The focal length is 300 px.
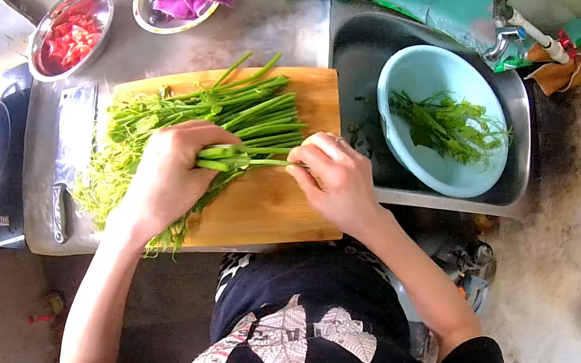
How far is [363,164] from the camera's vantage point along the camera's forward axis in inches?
12.39

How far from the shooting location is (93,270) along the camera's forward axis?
22.4 cm

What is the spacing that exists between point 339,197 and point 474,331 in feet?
0.826

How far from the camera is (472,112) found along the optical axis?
0.624 m

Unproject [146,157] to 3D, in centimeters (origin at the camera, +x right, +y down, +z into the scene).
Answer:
(-12.1, -2.4, 23.2)

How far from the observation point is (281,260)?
0.454m

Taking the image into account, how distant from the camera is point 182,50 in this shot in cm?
46.7

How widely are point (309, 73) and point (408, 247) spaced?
12.15 inches

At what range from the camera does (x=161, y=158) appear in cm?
22.3

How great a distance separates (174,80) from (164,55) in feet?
0.223

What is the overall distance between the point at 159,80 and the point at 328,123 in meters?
0.289

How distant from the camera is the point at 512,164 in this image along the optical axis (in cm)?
58.5

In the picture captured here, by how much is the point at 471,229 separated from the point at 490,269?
202mm

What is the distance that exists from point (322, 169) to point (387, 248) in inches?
4.72

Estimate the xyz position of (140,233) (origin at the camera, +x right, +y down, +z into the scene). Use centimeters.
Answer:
(-12.3, 3.9, 21.9)

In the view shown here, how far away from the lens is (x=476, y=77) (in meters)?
0.575

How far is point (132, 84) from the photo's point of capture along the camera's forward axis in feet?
1.443

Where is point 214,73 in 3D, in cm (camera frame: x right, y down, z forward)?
(-12.1, -17.9, 45.3)
